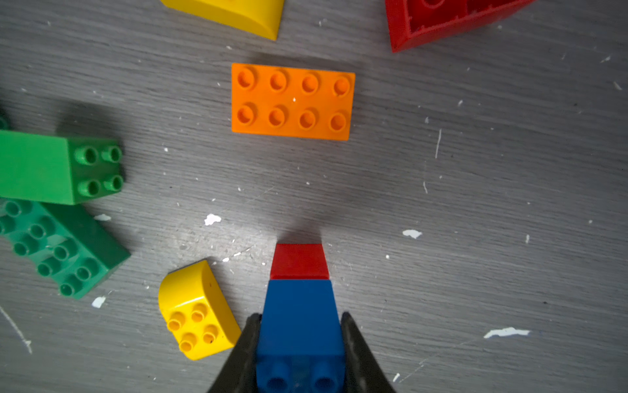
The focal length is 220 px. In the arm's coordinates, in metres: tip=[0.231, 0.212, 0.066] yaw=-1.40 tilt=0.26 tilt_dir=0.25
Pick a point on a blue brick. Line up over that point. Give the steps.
Blue brick: pixel (301, 337)
Spot straight below the gripper: (304, 324)
Offset right in the picture: about -0.001 m
Offset up in the picture: about 0.005 m (measured parallel to the ground, though from here the point appears below the landing spot)
Picture right, in the arm's axes = (cos(yaw), sin(yaw)) = (cos(-1.40), sin(-1.40)) = (0.170, -0.985)
Picture up, in the arm's axes = (-sin(yaw), cos(yaw)) = (0.985, 0.170)
Move = offset right * picture right + offset up * picture up = -0.001 * (0.170, -0.985) + 0.005 * (0.985, 0.170) = (0.005, 0.002) m
Target = tip + move = (0.231, 0.212) + (0.005, 0.002) = (0.236, 0.214) m
Length of the move = sqrt(0.005^2 + 0.002^2) = 0.005 m
Lined up already (within 0.02 m)? 0.005 < 0.02, so yes
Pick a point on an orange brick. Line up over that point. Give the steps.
Orange brick: pixel (292, 101)
Spot straight below the gripper: (304, 324)
Offset right in the picture: about -0.007 m
Offset up in the picture: about 0.090 m
Picture right, in the arm's axes = (cos(yaw), sin(yaw)) = (cos(-1.40), sin(-1.40)) = (0.170, -0.985)
Picture up, in the arm's axes = (-sin(yaw), cos(yaw)) = (0.985, 0.170)
Move = offset right * picture right + offset up * picture up = -0.007 * (0.170, -0.985) + 0.090 * (0.985, 0.170) = (0.087, 0.022) m
Target = tip + move = (0.231, 0.212) + (0.087, 0.022) = (0.318, 0.234) m
Length of the move = sqrt(0.087^2 + 0.022^2) = 0.090 m
Lined up already (within 0.02 m)? 0.090 >= 0.02, so no
